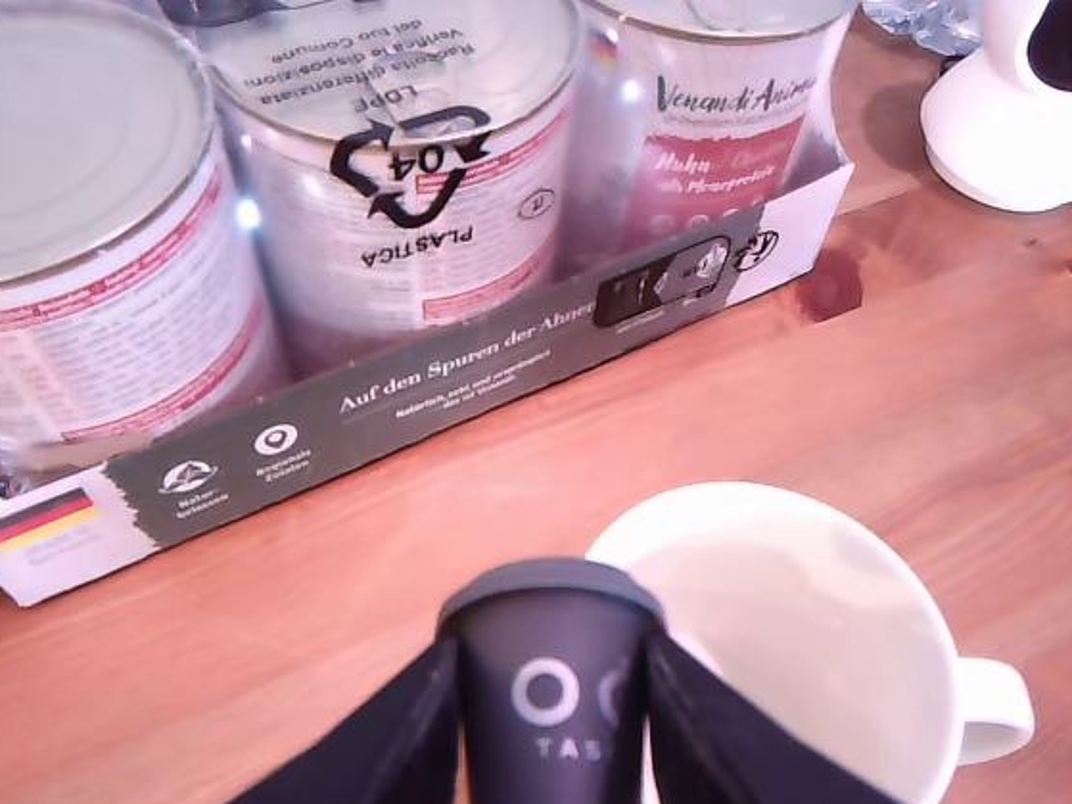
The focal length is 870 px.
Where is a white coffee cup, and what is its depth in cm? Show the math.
Pixel: (791, 603)
Opposite edges: (667, 493), (976, 761)
Span in pixels = √((976 − 667)² + (761 − 493)²) = 409 px
Physical span ≈ 10.2 cm
Distance = focal length × physical span / span in pixels = 870 × 10.2 / 409 = 21.7 cm
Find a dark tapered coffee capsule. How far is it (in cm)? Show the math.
Pixel: (549, 632)
Opposite edges: (463, 726), (641, 726)
Span in pixels = 641 − 463 = 178 px
Physical span ≈ 2.4 cm
Distance = focal length × physical span / span in pixels = 870 × 2.4 / 178 = 11.7 cm
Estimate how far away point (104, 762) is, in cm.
23.7
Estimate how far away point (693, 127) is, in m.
0.26
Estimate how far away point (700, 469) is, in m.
0.30
